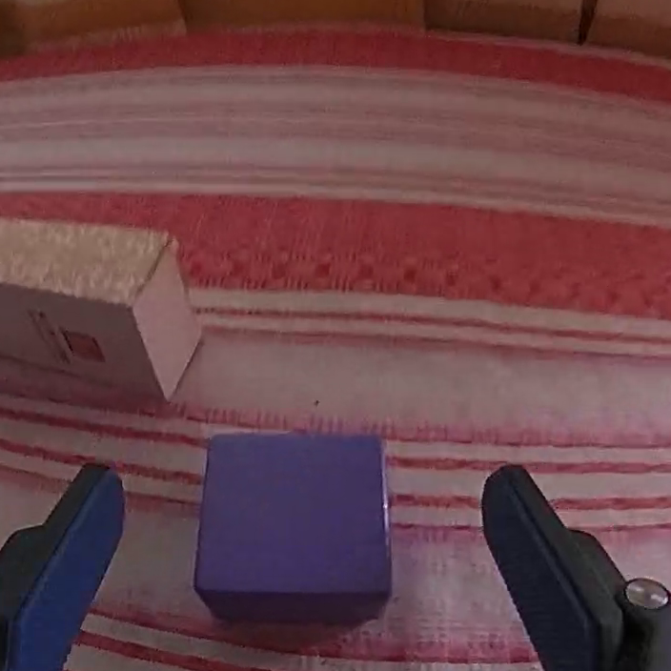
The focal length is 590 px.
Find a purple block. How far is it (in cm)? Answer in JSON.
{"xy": [294, 538], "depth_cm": 11.0}
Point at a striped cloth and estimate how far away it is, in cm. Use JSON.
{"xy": [580, 272], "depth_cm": 18.6}
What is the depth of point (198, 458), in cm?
14.6
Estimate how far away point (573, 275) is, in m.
0.18
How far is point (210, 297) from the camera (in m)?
0.18
